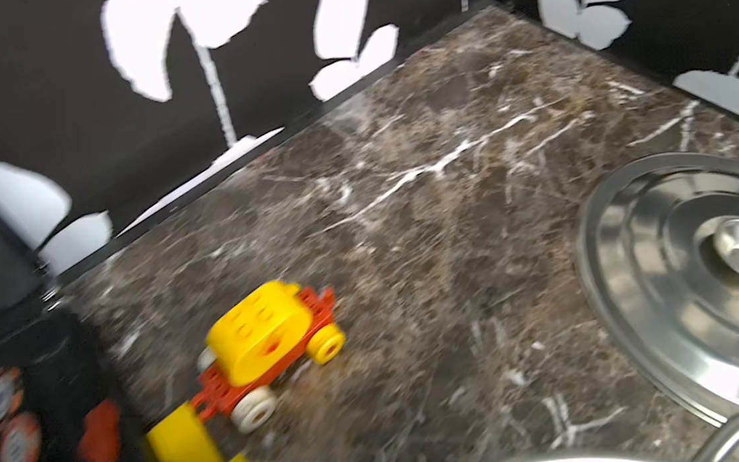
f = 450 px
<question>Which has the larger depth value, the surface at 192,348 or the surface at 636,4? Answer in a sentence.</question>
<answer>I think the surface at 636,4.</answer>
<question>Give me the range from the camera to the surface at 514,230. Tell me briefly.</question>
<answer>About 40.6 centimetres from the camera.</answer>
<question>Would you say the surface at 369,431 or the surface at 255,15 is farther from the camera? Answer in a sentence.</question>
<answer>The surface at 255,15 is further.</answer>
